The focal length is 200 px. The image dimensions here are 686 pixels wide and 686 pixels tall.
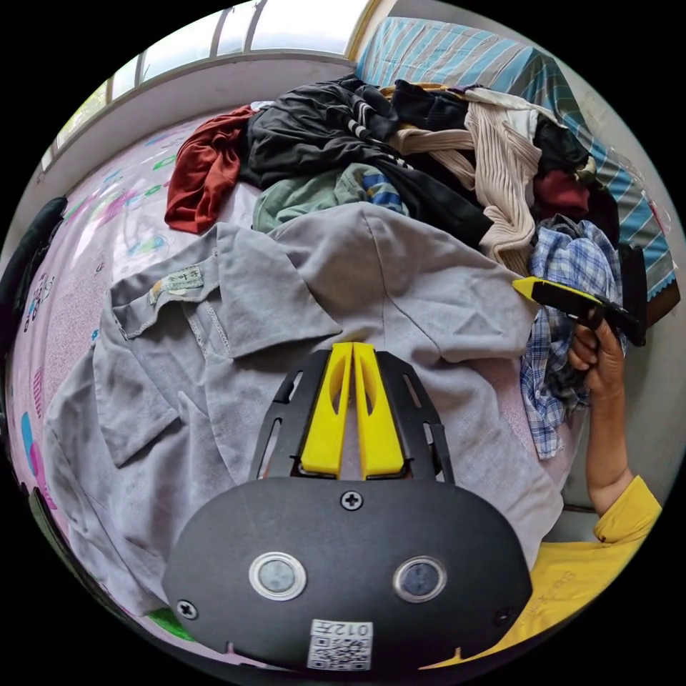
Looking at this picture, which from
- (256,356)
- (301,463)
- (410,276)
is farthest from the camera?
(410,276)

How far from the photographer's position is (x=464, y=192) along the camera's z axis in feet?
1.225

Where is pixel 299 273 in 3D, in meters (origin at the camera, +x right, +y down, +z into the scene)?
(-0.050, -0.085, 0.215)

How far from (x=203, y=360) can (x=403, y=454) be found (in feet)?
0.699

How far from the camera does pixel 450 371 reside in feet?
0.754

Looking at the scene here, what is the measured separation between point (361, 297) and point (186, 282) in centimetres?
22.0

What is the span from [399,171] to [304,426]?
0.380m

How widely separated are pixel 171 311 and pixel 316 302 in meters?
0.182

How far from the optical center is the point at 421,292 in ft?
0.793

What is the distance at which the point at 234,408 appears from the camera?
0.528ft

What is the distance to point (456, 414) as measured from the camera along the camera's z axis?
0.718 ft

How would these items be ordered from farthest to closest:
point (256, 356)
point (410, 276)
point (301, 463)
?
point (410, 276)
point (256, 356)
point (301, 463)

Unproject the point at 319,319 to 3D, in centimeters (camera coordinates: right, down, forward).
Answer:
(-2.7, -3.1, 21.4)

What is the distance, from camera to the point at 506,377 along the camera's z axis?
10.84 inches

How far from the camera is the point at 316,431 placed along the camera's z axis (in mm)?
72

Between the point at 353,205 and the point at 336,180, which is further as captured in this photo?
the point at 336,180

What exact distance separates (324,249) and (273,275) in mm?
63

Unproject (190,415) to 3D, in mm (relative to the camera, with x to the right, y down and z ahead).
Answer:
(-151, 66, 157)

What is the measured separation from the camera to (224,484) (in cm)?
14.2

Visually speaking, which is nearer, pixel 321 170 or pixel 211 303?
pixel 211 303

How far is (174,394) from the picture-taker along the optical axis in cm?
16.6

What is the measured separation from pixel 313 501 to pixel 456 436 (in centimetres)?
22.6
